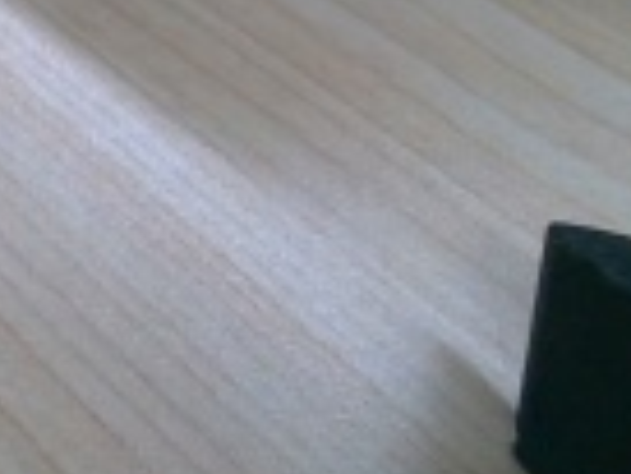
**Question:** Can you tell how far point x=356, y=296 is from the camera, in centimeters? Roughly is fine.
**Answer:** 12 cm

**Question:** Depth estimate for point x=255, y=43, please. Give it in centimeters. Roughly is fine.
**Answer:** 13 cm

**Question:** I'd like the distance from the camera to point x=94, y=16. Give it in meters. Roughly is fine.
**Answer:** 0.13 m

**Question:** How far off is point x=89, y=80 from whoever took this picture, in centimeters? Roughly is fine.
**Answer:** 12 cm

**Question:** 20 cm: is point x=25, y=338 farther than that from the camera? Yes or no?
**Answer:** no

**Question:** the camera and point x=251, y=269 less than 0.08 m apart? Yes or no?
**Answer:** no

